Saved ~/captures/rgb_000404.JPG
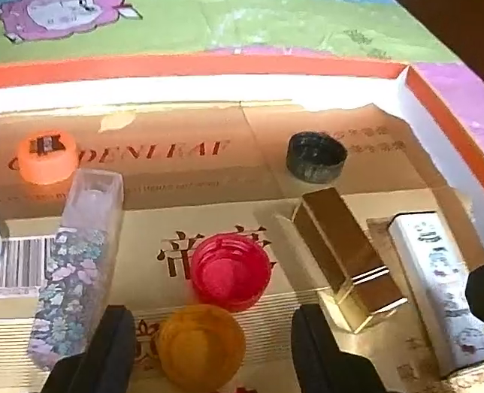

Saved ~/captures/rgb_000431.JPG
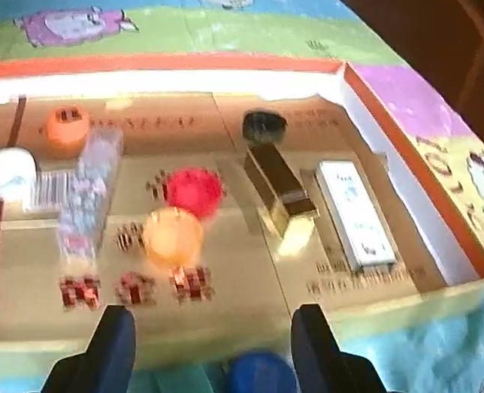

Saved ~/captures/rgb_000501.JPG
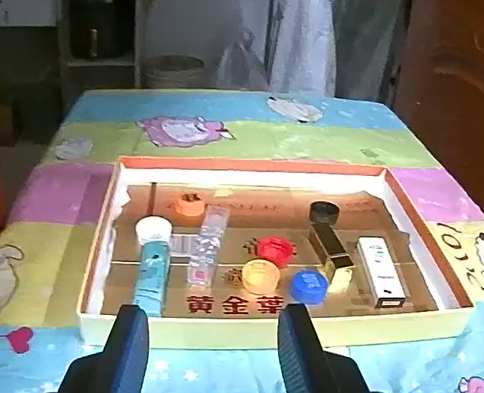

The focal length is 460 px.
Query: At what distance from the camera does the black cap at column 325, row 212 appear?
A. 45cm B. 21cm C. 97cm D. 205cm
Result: A. 45cm
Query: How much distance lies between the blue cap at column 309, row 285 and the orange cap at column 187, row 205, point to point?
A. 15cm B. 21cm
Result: A. 15cm
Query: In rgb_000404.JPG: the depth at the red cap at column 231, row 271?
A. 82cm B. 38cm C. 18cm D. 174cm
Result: C. 18cm
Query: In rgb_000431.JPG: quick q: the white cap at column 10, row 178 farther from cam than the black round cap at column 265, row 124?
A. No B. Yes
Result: A. No
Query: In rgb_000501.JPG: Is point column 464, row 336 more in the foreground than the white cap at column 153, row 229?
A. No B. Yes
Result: B. Yes
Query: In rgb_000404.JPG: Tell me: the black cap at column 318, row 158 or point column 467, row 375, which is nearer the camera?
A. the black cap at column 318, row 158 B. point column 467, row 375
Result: B. point column 467, row 375
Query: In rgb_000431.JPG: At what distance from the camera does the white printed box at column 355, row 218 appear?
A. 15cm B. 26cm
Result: B. 26cm
